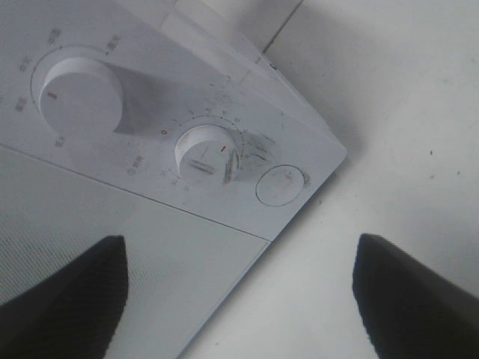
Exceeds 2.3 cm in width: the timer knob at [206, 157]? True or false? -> True.
